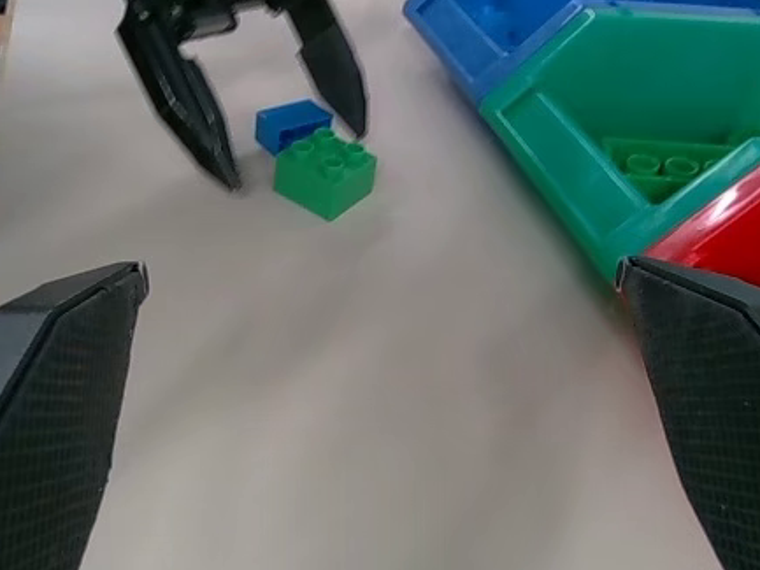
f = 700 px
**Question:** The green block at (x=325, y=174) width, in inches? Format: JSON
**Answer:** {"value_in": 1.6}

